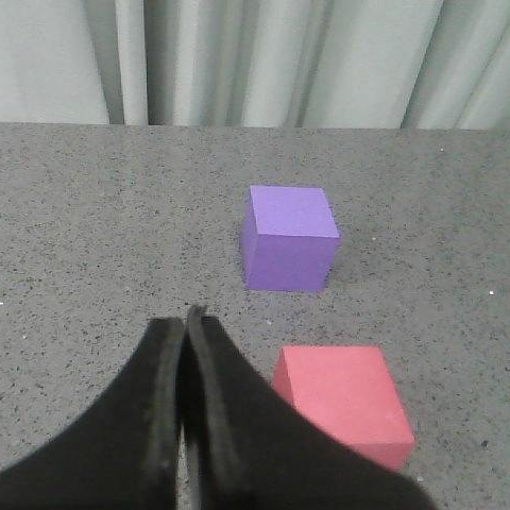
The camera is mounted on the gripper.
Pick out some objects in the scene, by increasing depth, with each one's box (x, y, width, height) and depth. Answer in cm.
red cube: [272, 346, 142, 124]; 28.5 cm
purple cube: [241, 186, 100, 105]; 38.1 cm

